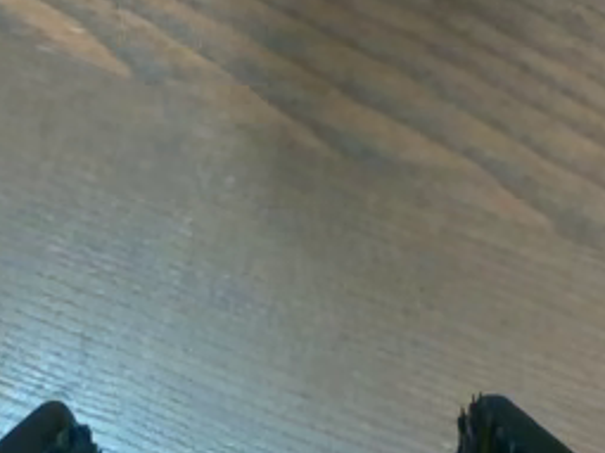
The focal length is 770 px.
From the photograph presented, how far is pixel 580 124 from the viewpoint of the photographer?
28.3 centimetres

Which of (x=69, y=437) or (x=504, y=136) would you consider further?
(x=504, y=136)

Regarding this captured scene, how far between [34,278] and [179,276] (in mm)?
48

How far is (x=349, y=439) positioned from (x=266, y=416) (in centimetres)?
3.0

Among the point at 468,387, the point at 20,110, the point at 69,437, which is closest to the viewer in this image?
the point at 69,437

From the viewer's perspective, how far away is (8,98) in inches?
10.10

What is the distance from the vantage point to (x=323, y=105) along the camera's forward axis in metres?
0.271

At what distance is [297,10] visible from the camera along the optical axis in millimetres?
270

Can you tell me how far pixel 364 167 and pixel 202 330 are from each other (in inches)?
3.14

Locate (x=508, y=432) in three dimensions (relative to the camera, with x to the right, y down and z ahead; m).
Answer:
(0.022, 0.022, 0.085)

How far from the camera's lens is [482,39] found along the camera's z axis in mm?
279

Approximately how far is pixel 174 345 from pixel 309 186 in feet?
0.234

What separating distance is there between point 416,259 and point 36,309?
0.431 feet

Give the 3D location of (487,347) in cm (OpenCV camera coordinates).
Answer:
(6.5, 4.2, 27.8)

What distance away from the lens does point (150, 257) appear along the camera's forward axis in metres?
0.263

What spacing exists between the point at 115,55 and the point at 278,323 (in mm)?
108

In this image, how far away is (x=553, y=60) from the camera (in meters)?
0.282

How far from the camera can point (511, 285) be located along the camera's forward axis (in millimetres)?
279

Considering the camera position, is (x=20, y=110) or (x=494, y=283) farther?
(x=494, y=283)

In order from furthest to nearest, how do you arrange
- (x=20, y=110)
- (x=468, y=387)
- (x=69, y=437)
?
(x=468, y=387) → (x=20, y=110) → (x=69, y=437)

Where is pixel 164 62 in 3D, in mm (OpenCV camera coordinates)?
(-48, -57, 264)

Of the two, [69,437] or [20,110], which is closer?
[69,437]

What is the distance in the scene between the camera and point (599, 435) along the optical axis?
283mm
